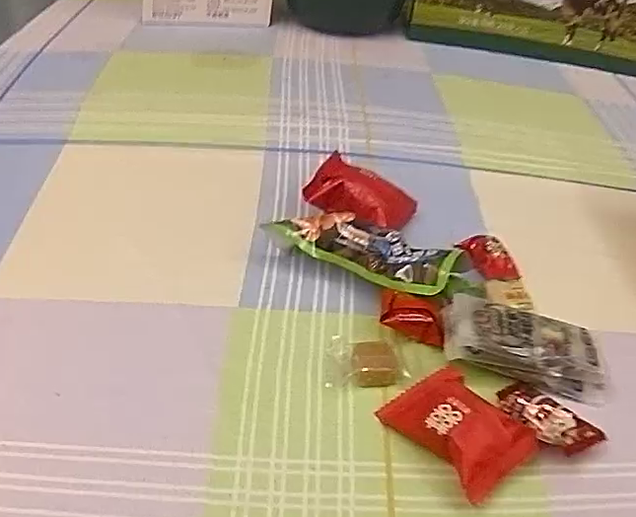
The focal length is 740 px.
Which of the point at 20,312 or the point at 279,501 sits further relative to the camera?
the point at 20,312

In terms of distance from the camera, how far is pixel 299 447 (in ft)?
1.04

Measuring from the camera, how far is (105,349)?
0.36 m

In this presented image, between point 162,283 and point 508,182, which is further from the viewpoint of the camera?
point 508,182

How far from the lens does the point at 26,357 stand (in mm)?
346

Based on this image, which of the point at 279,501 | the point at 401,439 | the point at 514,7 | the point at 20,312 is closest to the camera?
the point at 279,501

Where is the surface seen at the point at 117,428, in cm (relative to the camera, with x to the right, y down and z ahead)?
(-9.1, 7.3, 31.7)

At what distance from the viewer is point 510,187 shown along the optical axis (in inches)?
20.37

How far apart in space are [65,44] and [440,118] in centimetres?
36.6

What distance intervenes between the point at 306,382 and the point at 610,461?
152 millimetres

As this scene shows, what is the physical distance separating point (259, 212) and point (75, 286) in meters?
0.13

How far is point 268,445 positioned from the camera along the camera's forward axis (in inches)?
12.44

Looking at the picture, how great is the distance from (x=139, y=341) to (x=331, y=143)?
0.24 meters

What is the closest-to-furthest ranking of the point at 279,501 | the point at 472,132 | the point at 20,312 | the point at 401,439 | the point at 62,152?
the point at 279,501 < the point at 401,439 < the point at 20,312 < the point at 62,152 < the point at 472,132

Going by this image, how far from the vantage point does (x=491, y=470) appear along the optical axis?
29.7 centimetres

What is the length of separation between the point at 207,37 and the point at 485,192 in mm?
339

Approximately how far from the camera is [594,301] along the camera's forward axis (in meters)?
0.42

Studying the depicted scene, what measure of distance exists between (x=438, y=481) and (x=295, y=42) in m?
0.51

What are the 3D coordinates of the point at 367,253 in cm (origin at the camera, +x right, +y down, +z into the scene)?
(2.6, -0.3, 39.5)

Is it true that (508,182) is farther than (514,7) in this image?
No

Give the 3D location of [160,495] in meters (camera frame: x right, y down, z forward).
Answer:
(-0.067, 0.095, 0.289)

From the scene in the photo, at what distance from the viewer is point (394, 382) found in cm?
35.2

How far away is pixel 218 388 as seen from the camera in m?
0.34
